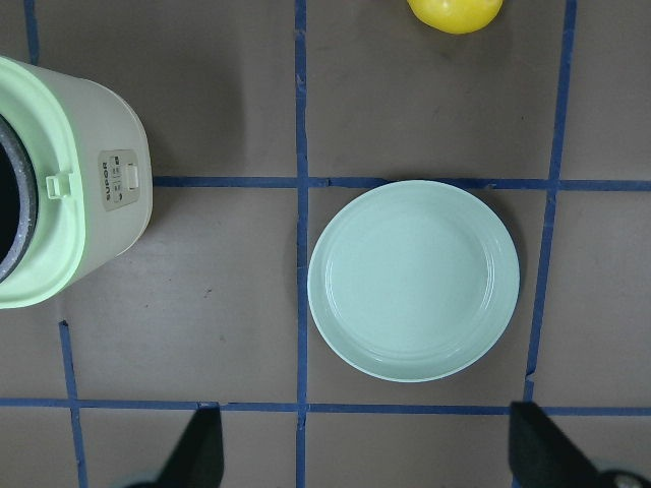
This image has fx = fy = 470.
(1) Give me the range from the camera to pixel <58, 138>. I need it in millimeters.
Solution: 290 millimeters.
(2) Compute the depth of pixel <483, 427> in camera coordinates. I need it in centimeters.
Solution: 50.5 centimeters.
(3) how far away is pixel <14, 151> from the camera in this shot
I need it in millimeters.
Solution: 277 millimeters.
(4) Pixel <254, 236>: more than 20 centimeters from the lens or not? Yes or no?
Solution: Yes.
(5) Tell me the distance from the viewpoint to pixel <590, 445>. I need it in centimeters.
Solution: 50.8 centimeters.
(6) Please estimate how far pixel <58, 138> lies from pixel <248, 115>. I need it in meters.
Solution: 0.180 meters.
